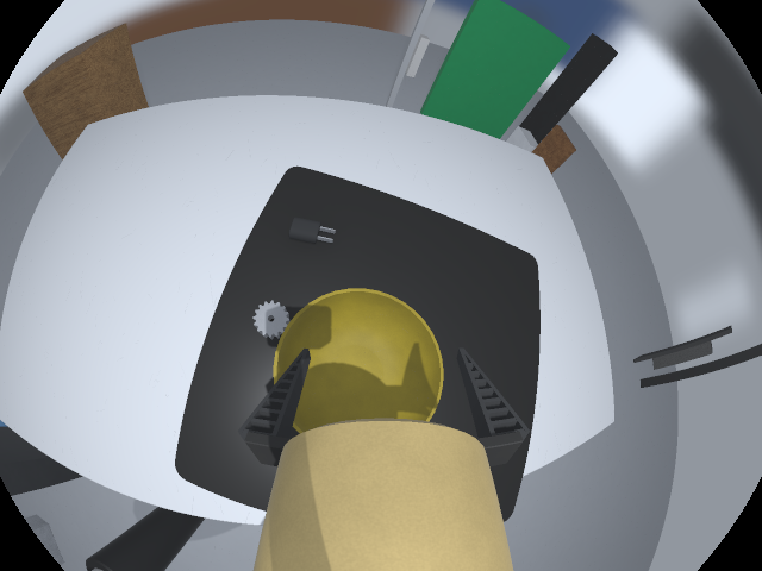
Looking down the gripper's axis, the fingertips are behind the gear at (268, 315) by 7.5 centimeters.
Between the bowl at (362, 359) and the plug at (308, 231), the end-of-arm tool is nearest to the bowl.
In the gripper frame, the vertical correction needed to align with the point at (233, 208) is 6.9 centimeters up.
